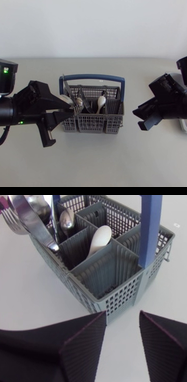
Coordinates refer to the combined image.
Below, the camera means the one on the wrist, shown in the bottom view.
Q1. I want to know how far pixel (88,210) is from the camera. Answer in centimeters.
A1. 26

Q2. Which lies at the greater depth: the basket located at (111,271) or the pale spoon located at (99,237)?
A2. basket

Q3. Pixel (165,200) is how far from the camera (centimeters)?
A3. 43

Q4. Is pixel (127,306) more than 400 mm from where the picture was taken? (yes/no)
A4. no

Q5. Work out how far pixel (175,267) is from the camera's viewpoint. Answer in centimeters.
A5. 30

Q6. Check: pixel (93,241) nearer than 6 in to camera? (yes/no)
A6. no

